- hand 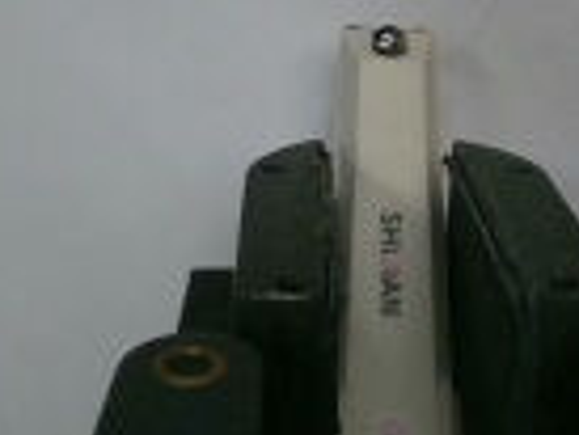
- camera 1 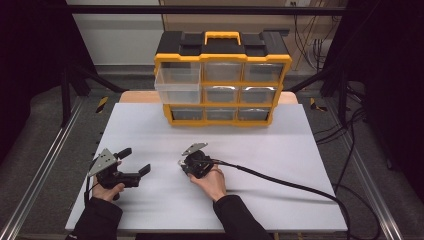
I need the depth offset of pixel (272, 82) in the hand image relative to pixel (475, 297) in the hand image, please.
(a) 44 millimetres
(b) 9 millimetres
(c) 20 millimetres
a

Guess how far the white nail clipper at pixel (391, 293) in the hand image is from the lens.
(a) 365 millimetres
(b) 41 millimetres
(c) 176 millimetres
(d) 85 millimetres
d

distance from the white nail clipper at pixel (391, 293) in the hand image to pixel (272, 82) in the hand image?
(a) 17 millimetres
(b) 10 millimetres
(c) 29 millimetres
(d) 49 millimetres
d

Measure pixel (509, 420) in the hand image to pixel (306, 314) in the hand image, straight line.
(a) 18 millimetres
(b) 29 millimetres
a

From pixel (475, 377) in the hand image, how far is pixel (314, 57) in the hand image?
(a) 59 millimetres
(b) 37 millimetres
a

